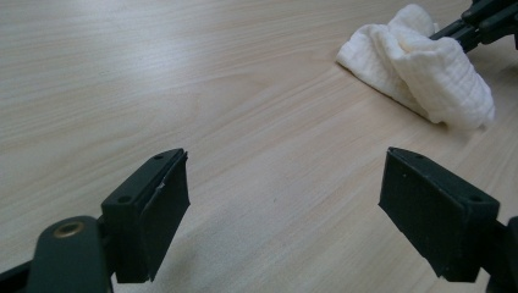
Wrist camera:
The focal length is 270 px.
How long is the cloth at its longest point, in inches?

~5.2 inches

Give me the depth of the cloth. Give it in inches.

~8.0 inches

